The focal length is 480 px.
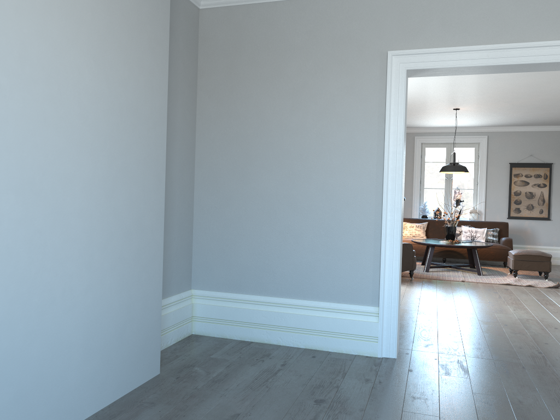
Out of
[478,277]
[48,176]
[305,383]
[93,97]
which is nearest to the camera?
[48,176]

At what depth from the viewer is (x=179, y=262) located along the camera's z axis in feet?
12.5

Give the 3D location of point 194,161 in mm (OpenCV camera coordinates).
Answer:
(-700, -375, 3968)

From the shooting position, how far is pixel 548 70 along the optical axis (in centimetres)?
336

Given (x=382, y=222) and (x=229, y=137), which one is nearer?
(x=382, y=222)

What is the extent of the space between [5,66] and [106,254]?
1.02 metres

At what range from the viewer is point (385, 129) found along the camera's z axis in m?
3.47

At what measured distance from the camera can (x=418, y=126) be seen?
1014 centimetres

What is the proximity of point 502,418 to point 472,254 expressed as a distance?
20.6ft

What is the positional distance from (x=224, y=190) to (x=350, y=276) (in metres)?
1.20

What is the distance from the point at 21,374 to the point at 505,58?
10.9 ft

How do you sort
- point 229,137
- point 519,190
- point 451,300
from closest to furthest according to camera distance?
point 229,137 < point 451,300 < point 519,190

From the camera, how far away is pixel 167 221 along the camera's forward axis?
11.8ft

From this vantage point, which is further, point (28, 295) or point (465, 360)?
point (465, 360)

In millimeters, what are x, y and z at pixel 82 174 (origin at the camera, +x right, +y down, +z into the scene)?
(-943, -156, 2319)

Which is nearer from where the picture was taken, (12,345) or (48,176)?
(12,345)

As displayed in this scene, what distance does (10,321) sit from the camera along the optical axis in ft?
6.38

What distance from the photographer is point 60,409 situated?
2233 millimetres

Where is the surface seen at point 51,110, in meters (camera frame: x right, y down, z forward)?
(-1.00, -0.42, 2.12)

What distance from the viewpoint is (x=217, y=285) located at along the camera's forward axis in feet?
12.9

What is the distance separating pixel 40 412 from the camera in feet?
6.93

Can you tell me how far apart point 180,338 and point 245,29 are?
2.48 m

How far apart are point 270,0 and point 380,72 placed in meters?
1.05
